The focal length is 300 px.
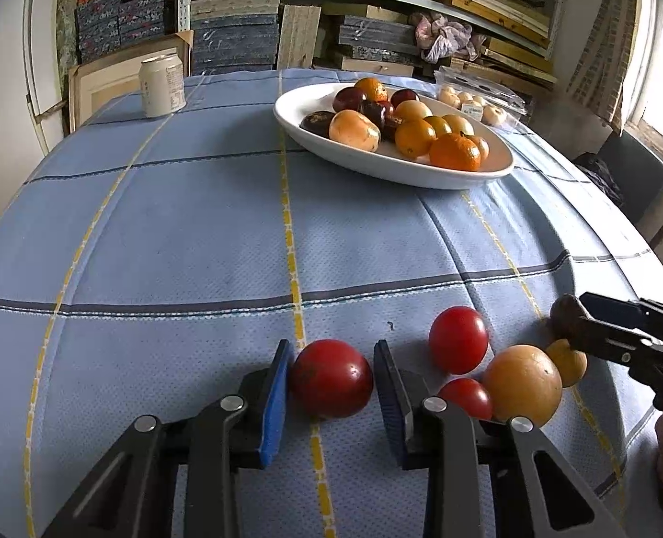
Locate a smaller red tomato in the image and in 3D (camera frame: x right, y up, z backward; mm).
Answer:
(467,397), at (56, -52, -103)

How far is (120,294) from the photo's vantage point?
139 mm

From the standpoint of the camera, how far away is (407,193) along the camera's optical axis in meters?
0.231

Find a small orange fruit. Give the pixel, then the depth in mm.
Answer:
[567,362], 117 mm

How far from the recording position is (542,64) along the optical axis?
1.010 meters

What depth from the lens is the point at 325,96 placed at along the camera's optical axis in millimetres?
327

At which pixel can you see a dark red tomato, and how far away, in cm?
(331, 377), 10.1 cm

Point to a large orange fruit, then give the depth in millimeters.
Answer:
[522, 384], 102 millimeters

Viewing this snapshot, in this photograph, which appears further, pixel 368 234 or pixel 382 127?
pixel 382 127

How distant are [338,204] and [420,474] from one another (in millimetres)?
176

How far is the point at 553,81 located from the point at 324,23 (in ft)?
4.163

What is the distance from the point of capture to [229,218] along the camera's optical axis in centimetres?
18.9

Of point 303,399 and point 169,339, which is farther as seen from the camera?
point 169,339

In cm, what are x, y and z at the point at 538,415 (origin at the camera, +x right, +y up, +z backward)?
(9.1, -6.4, -9.4)

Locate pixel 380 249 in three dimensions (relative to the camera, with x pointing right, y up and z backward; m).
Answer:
(0.030, 0.012, -0.183)

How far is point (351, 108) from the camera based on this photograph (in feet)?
0.966

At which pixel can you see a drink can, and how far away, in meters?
(161,85), 0.286 meters

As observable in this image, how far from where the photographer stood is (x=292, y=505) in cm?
8.6

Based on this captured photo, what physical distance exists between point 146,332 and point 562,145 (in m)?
1.864

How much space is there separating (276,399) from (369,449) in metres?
0.051

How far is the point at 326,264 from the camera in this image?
0.171 m

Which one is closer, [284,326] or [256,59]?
[284,326]
